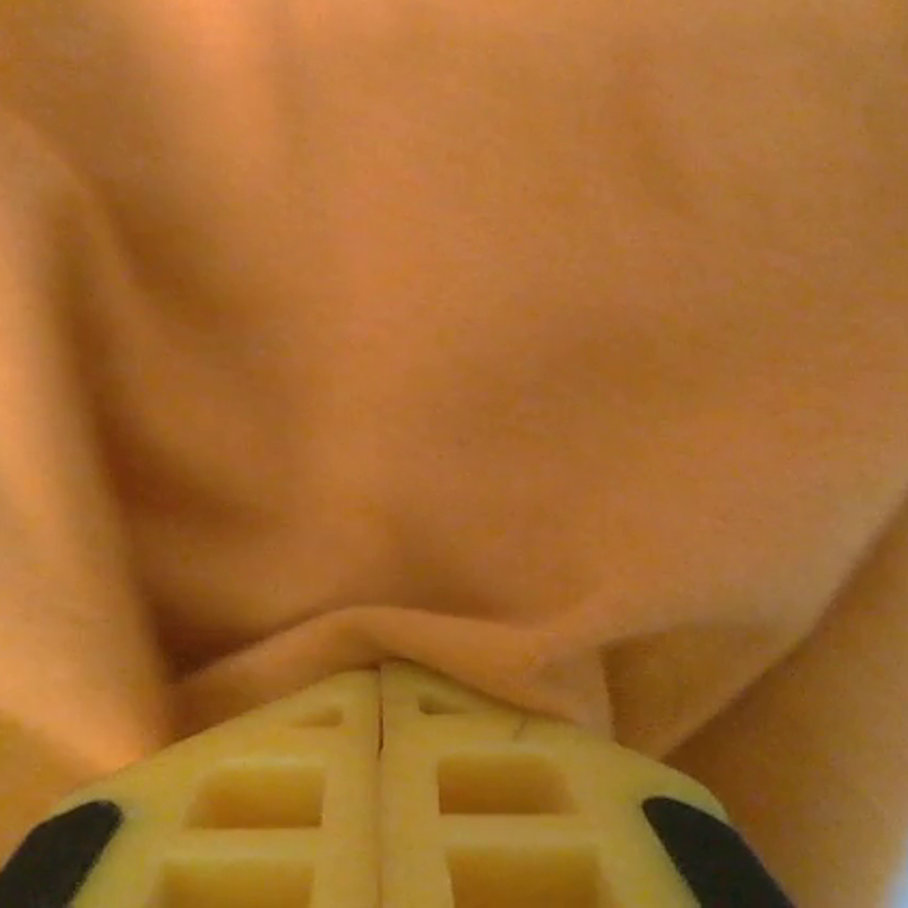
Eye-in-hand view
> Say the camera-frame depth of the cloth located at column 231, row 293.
approx. 100 mm
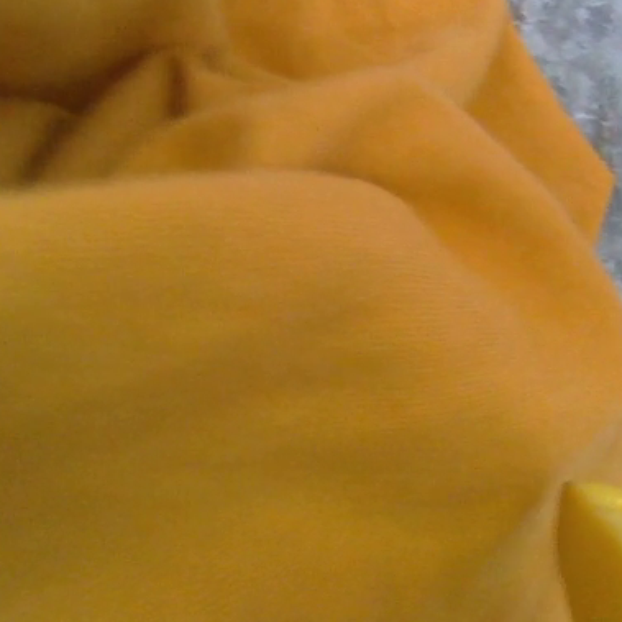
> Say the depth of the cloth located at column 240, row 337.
approx. 70 mm
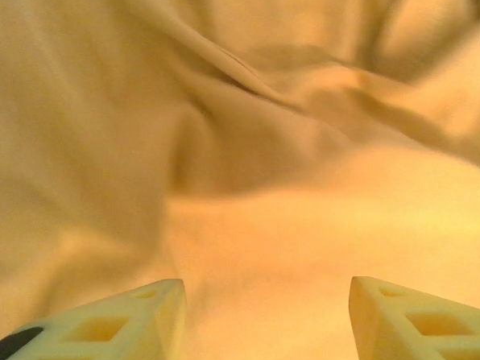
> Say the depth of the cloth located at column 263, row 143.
approx. 143 mm
